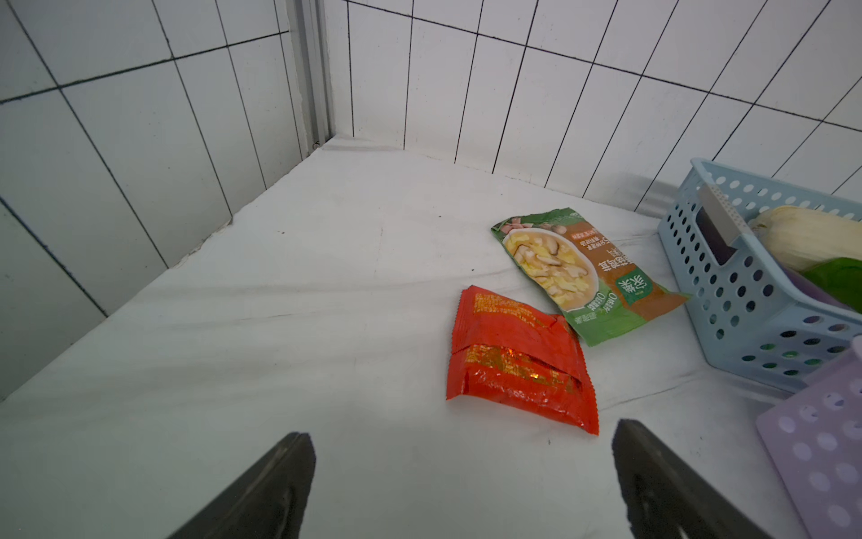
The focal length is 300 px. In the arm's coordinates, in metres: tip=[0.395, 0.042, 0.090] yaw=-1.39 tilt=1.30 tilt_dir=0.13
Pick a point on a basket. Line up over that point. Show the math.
Basket: pixel (770, 333)
Going straight down, the gripper lands at: (413, 505)
Error right in the picture ≈ 0.226 m
Error up in the picture ≈ 0.085 m
Picture right, in the arm's axes = (cos(yaw), sin(yaw)) = (cos(-1.39), sin(-1.39)) = (0.180, -0.984)
Picture up, in the arm's axes = (-sin(yaw), cos(yaw)) = (0.984, 0.180)
Move = error right × picture right + error up × picture up = 0.226 × (0.180, -0.984) + 0.085 × (0.984, 0.180) = (0.124, -0.207) m
New position = tip + move = (0.395, 0.042) + (0.124, -0.207) = (0.519, -0.165) m
Length of the move = √(0.124² + (-0.207)²) = 0.241 m
Lined up before moving (within 0.02 m)? 0.241 ≥ 0.02, so no
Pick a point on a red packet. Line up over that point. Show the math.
Red packet: pixel (516, 364)
Going straight down, the gripper lands at: (413, 505)
Error right in the picture ≈ 0.055 m
Error up in the picture ≈ 0.063 m
Picture right, in the arm's axes = (cos(yaw), sin(yaw)) = (cos(-1.39), sin(-1.39)) = (0.180, -0.984)
Picture up, in the arm's axes = (-sin(yaw), cos(yaw)) = (0.984, 0.180)
Move = error right × picture right + error up × picture up = 0.055 × (0.180, -0.984) + 0.063 × (0.984, 0.180) = (0.072, -0.043) m
New position = tip + move = (0.395, 0.042) + (0.072, -0.043) = (0.467, -0.001) m
Length of the move = √(0.072² + (-0.043)²) = 0.084 m
Lined up before moving (within 0.02 m)? 0.084 ≥ 0.02, so no
